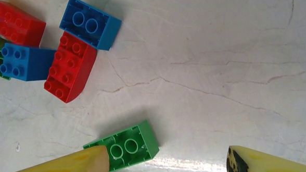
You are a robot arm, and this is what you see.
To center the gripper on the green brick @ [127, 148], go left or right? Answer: left
